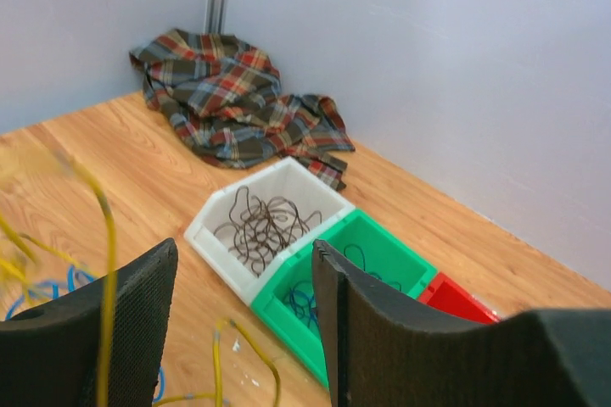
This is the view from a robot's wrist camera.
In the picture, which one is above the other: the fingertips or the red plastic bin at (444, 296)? The fingertips
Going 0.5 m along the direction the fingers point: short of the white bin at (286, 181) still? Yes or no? No
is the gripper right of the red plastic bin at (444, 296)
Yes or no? No
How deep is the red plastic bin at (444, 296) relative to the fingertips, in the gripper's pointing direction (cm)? About 10.4 cm
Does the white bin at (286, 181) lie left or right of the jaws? Right
